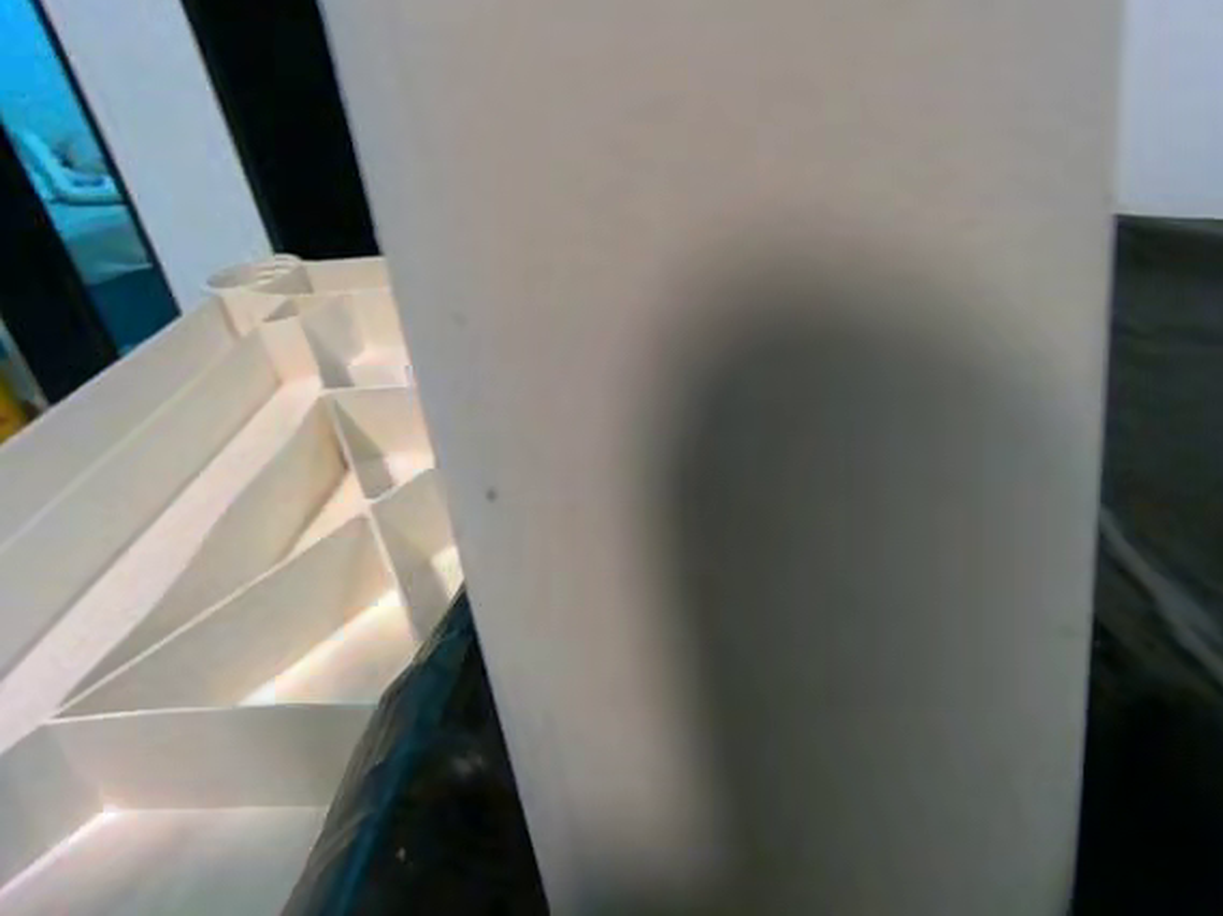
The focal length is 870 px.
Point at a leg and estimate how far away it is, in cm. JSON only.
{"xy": [753, 315], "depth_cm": 5.1}
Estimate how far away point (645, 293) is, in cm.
5.1
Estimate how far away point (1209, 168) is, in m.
0.528
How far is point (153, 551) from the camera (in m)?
0.289
